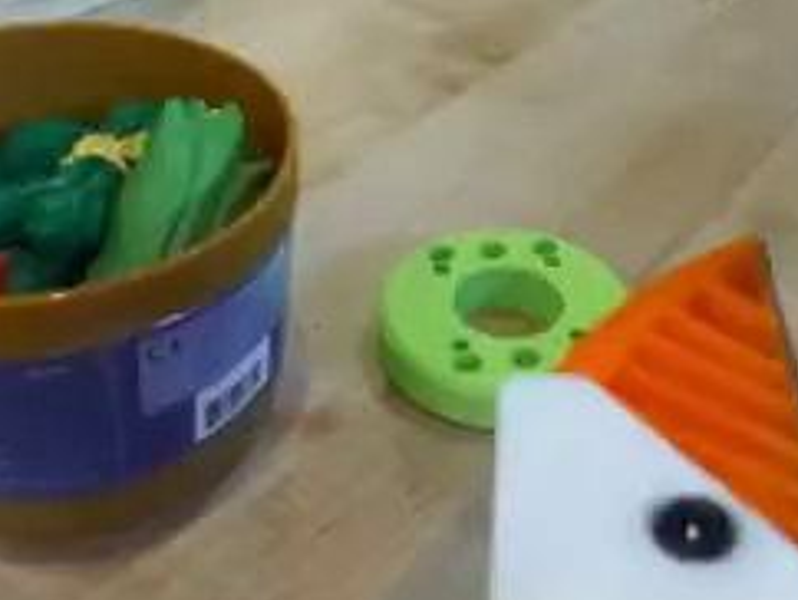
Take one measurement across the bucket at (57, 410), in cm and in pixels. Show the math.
Actual span ≈ 15.7 cm
Edge pixels: (21, 28), (21, 542)
Span in pixels = 542 − 28 = 514 px
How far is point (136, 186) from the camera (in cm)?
32.9
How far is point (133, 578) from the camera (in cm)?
33.3
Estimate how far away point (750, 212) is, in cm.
50.8
